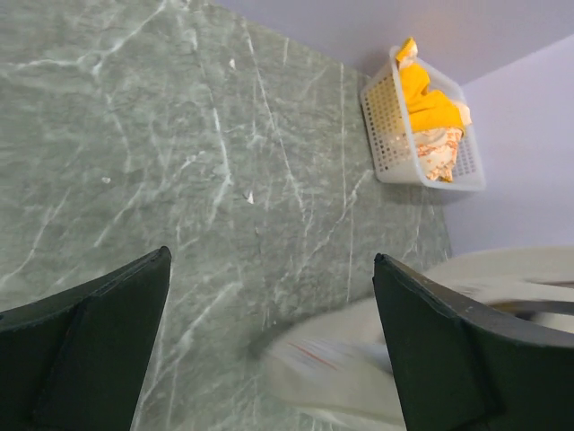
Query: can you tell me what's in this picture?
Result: two dark gripper fingers are over a grey-green marbled surface, with a blurry pale object at the lower right and a white perforated basket holding something yellow-orange in the corner by the pale walls.
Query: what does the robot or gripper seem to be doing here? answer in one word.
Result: reaching
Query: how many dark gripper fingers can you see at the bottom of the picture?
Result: there are two dark gripper fingers.
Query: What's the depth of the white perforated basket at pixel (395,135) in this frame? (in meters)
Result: 0.625 metres.
